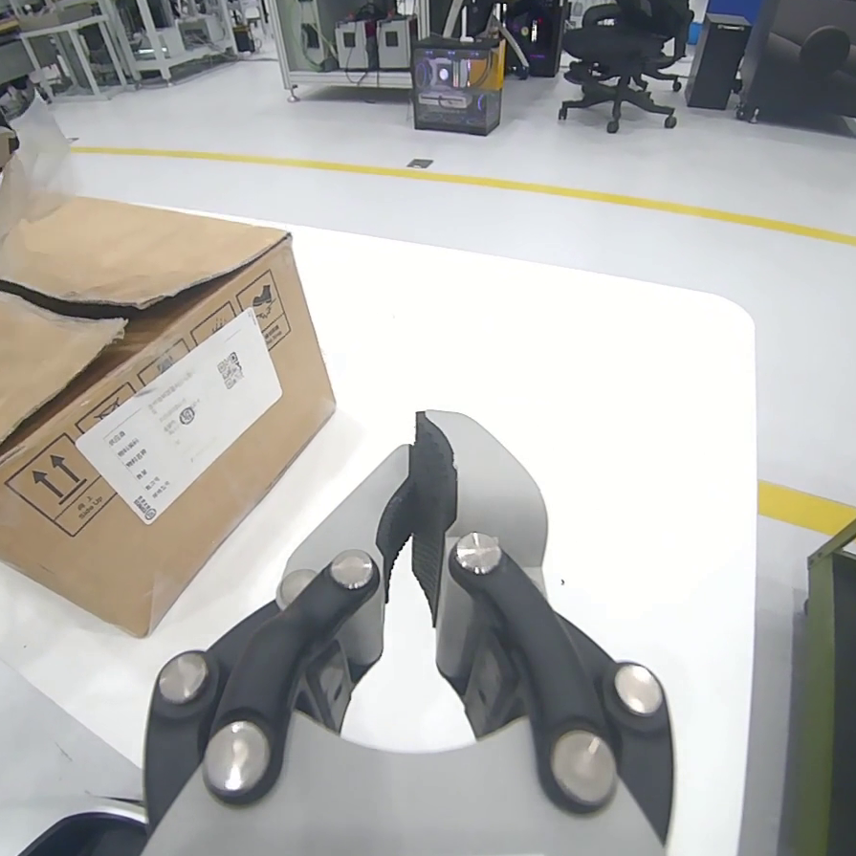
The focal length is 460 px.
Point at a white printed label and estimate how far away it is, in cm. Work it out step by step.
Location: (151, 449)
Edges: (110, 483), (267, 350)
Size in pixels = √((267 - 110)² + (483 - 350)²) = 206 px
Real size ≈ 12.7 cm
Distance from the camera = focal length · real size / size in pixels = 460 · 12.7 / 206 = 28.4 cm
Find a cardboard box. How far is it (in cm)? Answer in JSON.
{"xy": [91, 418], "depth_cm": 22.6}
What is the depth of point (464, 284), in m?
0.538
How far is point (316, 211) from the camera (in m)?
2.043
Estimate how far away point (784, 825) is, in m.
0.670
